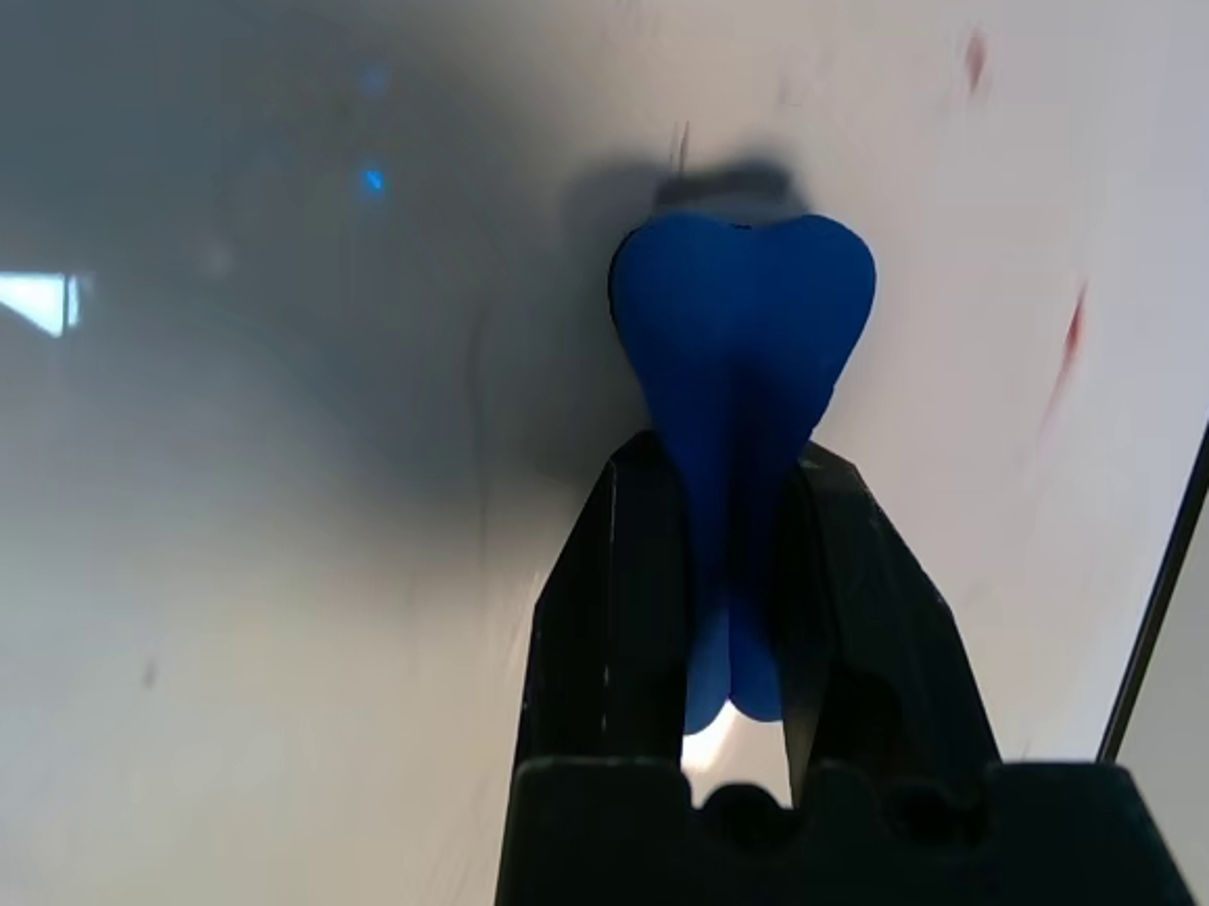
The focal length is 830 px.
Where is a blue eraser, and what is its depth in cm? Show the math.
Location: (742, 322)
Edges: (742, 224), (742, 710)
Size in the image = 710 - 224 = 486 px
Physical size: about 6.4 cm
Depth = focal length * physical size / size in the image = 830 * 6.4 / 486 = 10.9 cm
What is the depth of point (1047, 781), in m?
0.065
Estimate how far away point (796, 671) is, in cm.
9.1
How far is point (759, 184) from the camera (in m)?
0.114
